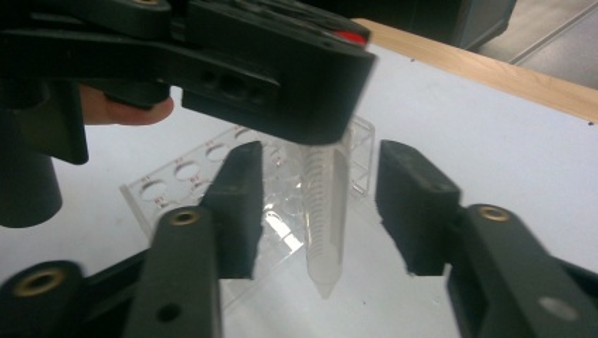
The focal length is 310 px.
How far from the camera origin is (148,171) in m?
0.30

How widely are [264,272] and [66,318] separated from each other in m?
0.17

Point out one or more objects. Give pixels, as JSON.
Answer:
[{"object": "clear plastic rack", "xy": [191, 176]}]

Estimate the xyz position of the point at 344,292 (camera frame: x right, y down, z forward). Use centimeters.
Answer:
(3.1, 8.3, 20.6)

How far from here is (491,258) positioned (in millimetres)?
67

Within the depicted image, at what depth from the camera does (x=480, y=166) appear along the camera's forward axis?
0.27 meters

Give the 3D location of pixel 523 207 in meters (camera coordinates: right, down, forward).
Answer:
(0.175, 0.030, 0.237)

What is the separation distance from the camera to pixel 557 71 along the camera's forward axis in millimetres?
1529

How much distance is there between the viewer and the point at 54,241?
254 mm

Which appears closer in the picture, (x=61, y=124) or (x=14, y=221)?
(x=61, y=124)

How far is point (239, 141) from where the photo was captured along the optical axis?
0.723 ft

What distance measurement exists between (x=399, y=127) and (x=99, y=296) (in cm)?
29.5

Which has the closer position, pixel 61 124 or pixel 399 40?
pixel 61 124

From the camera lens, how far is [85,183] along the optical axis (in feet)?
0.98

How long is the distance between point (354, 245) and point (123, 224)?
7.67 inches

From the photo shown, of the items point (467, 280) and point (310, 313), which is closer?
point (467, 280)

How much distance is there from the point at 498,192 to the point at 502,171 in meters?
0.03

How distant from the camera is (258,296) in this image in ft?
0.68
